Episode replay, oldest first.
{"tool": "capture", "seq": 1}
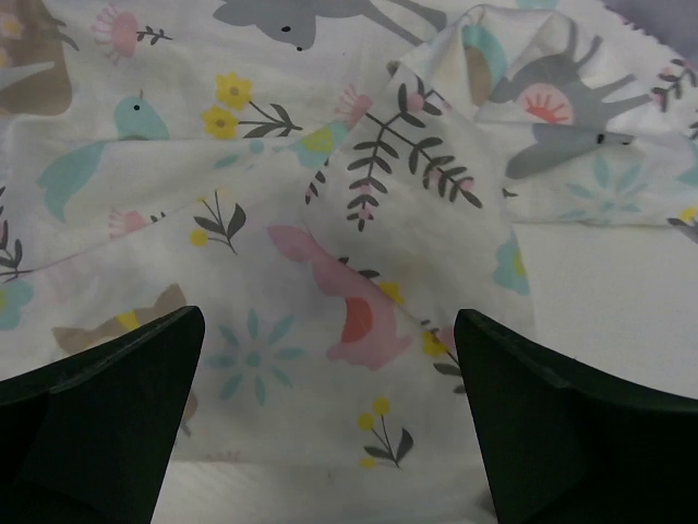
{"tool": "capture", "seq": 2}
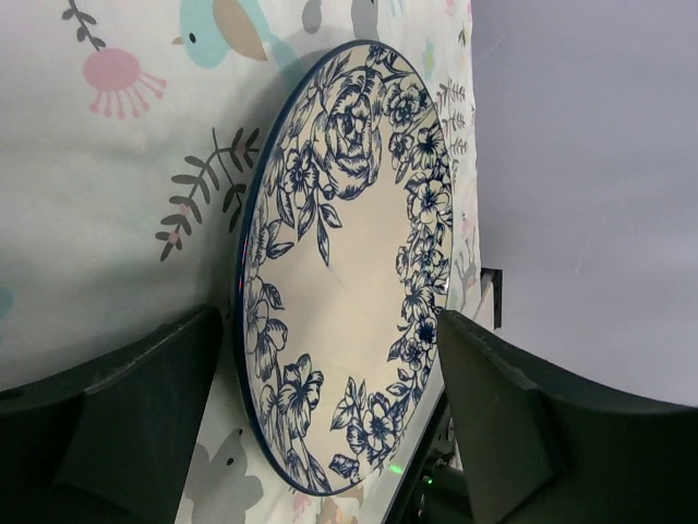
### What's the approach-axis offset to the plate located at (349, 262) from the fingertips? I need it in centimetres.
5.9 cm

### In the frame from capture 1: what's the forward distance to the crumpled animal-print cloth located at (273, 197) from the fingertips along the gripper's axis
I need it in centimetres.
7.5 cm

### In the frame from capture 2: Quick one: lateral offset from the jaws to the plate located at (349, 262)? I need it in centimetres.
0.8 cm right

